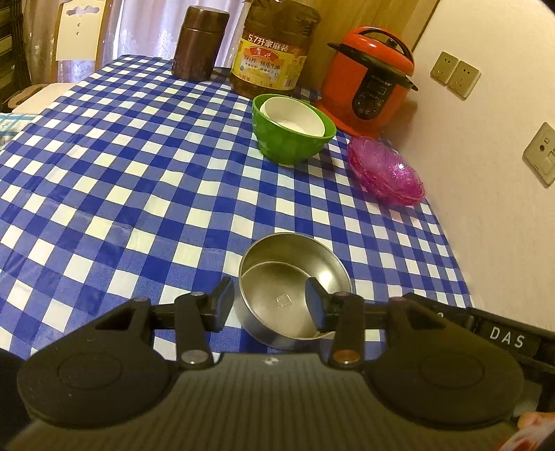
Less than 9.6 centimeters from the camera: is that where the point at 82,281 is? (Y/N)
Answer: N
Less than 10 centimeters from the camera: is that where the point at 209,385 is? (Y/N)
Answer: Y
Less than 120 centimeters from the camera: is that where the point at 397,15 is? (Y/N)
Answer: Y
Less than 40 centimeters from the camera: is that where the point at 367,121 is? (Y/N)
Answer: N
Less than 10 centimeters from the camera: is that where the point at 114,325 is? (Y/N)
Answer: Y
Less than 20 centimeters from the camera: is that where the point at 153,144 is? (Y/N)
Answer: N
